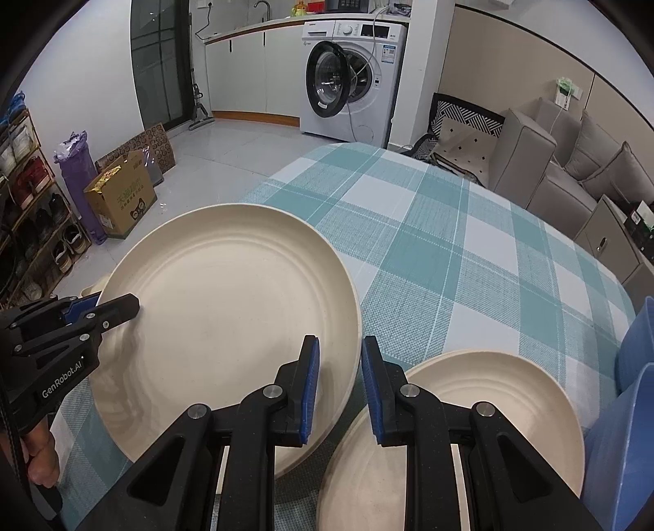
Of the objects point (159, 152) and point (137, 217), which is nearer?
point (137, 217)

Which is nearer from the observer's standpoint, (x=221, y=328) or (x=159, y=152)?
(x=221, y=328)

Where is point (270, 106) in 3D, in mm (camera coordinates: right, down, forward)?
(-536, -1385, 1560)

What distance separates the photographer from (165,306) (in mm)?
155

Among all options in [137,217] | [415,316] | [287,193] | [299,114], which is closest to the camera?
[415,316]

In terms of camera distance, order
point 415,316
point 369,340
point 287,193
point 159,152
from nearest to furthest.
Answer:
point 369,340
point 415,316
point 287,193
point 159,152

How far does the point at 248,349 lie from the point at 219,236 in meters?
0.097

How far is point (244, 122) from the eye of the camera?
1.732m

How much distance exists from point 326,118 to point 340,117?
0.101 metres

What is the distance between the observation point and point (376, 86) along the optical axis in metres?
1.057

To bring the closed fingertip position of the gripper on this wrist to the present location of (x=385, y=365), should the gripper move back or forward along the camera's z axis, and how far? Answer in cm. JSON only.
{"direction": "back", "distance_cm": 3.7}

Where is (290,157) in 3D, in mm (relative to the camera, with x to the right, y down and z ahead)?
(-275, -709, 1282)

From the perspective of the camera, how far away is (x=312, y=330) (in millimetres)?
152

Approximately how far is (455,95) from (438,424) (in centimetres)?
199.1

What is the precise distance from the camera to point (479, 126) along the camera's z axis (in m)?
1.316

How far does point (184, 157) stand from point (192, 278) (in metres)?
1.713

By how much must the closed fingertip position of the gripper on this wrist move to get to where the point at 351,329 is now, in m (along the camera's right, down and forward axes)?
(0.006, -0.011, 0.006)

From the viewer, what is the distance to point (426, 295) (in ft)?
0.679

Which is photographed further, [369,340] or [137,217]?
[137,217]

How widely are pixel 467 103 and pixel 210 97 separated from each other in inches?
89.07

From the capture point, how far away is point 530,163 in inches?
30.12

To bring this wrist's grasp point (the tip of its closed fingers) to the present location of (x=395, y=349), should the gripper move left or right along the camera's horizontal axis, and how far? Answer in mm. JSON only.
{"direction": "right", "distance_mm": 41}

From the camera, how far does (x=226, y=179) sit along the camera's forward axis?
1.128 metres

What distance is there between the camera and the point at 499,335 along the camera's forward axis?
0.611ft

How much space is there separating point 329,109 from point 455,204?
1.183 metres

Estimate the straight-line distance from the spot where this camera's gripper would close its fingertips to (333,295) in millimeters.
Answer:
39

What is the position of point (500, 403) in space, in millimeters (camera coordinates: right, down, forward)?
(119, 89, 140)
